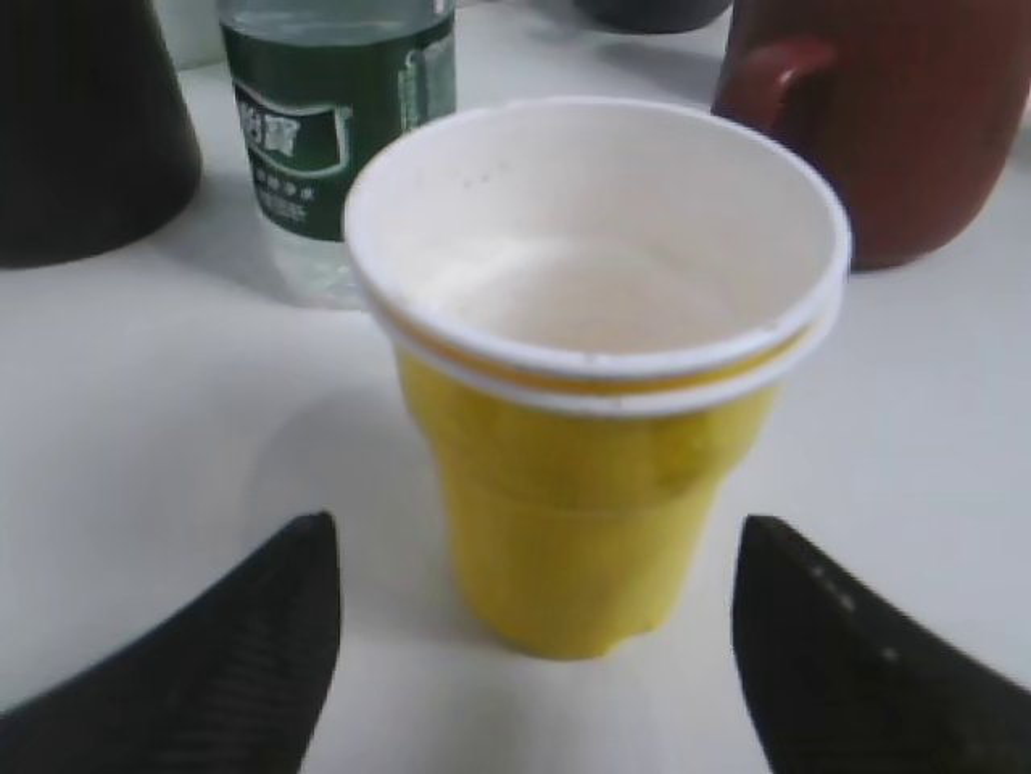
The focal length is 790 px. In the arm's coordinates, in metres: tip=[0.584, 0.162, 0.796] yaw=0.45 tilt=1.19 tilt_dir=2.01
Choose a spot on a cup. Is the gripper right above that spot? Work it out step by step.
Cup: pixel (532, 550)
Where the gripper would land: (533, 594)
Offset right in the picture ≈ -0.001 m
Offset up in the picture ≈ 0.007 m
Picture right, in the arm's axes = (cos(yaw), sin(yaw)) = (cos(0.45), sin(0.45)) = (0.900, 0.435)
Picture up, in the arm's axes = (-sin(yaw), cos(yaw)) = (-0.435, 0.900)
Move = offset right × picture right + offset up × picture up = -0.001 × (0.900, 0.435) + 0.007 × (-0.435, 0.900) = (-0.004, 0.006) m
Target = tip + move = (0.584, 0.162) + (-0.004, 0.006) = (0.580, 0.168) m
Length of the move = √((-0.004)² + 0.006²) = 0.007 m
Lined up (within 0.02 m)? 0.007 < 0.02, so yes
